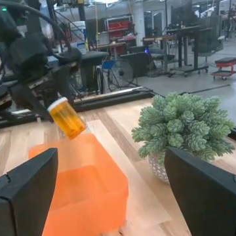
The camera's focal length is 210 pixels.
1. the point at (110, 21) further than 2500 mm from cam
yes
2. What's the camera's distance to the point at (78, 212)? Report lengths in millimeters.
256
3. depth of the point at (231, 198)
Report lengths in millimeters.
67
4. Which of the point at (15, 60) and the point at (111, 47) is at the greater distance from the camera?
point at (111, 47)
